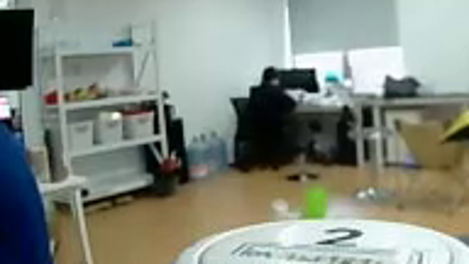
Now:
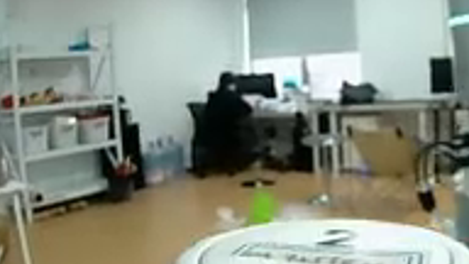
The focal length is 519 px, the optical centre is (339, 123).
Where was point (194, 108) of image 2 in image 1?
[237, 103]
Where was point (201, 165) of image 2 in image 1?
[244, 159]
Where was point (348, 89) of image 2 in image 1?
[391, 83]
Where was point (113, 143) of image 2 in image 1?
[158, 138]
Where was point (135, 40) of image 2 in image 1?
[177, 36]
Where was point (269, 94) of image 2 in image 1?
[312, 88]
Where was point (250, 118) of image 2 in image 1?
[294, 113]
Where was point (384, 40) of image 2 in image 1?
[426, 34]
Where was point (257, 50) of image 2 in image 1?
[298, 45]
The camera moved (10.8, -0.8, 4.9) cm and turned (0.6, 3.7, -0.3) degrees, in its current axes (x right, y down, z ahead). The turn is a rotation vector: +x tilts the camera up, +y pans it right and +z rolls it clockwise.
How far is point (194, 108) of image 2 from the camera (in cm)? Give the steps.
In image 1: (237, 103)
Lens distortion: too large to triangulate
Depth: about 565.9 cm
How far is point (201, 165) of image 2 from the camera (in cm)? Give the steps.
In image 1: (244, 159)
Lens distortion: small
With the camera's turn undone = (244, 159) rotated by (-0.6, -3.7, 0.3) degrees = (209, 164)
Shift in x = 209 - 201 = 8 px, too small to triangulate
Depth: about 573.3 cm
